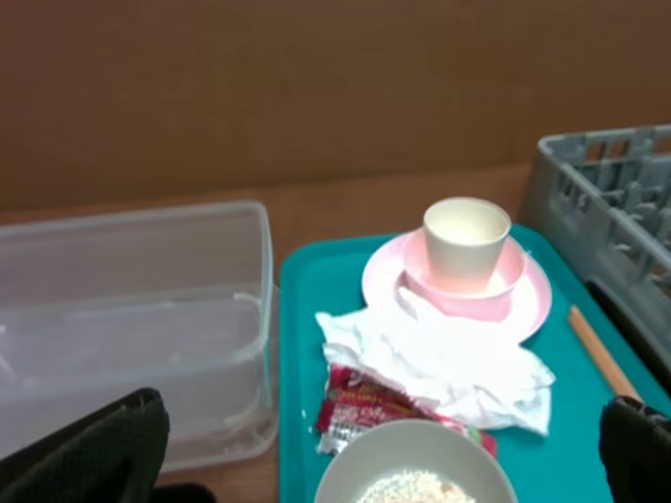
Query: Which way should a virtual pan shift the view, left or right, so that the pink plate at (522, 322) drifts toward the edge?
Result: left
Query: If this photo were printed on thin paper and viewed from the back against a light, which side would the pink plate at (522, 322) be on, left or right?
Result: left
